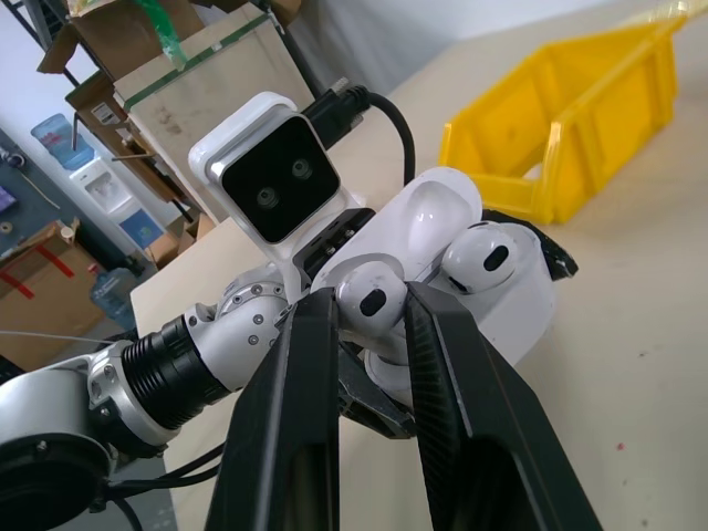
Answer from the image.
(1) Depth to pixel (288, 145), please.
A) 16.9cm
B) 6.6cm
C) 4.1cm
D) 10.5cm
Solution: A
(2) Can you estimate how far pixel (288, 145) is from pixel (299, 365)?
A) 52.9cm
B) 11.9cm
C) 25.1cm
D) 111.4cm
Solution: B
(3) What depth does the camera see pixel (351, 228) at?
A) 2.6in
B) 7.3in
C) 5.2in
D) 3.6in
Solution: B
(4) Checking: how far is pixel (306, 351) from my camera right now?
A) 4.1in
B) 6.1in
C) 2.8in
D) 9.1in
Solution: C
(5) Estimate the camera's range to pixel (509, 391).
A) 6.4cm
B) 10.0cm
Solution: A
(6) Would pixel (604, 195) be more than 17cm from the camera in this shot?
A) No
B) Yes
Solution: B
